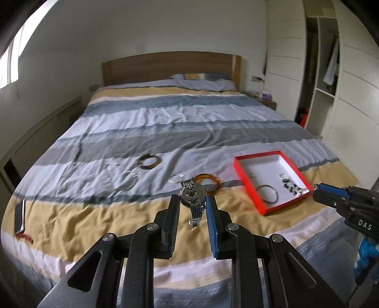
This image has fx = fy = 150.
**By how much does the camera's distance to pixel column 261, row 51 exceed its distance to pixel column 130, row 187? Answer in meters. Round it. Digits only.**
1.17

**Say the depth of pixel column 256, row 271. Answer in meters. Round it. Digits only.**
0.04

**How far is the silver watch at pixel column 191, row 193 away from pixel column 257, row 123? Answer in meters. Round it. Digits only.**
0.78

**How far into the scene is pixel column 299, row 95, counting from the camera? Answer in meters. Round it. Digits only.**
1.27

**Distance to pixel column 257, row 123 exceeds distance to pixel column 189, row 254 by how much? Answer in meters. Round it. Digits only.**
0.52

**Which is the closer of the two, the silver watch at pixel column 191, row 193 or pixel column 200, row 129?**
silver watch at pixel column 191, row 193

